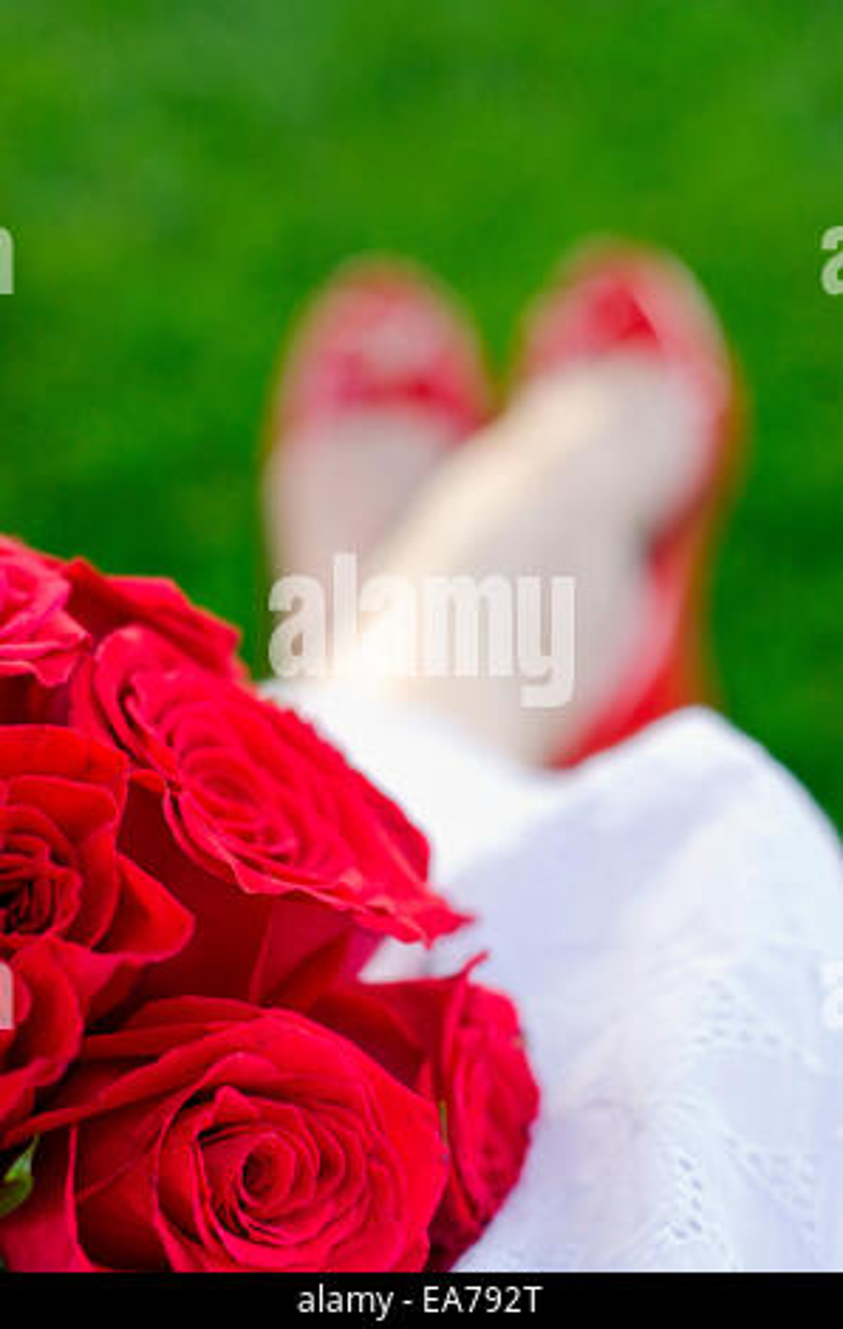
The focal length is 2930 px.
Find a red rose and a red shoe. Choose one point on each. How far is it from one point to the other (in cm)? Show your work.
Red rose: pixel (253, 824), depth ≈ 58.5 cm
Red shoe: pixel (685, 541), depth ≈ 103.6 cm
Offset across the image ≈ 14.8 cm
Depth offset = 103.6 - 58.5 = 45.1 cm
Straight-line distance = √(offset across the image² + depth offset²) = √(14.8² + 45.1²) = 47.5 cm
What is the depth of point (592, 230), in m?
1.23
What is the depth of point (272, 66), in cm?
129.4
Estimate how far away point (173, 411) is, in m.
1.16
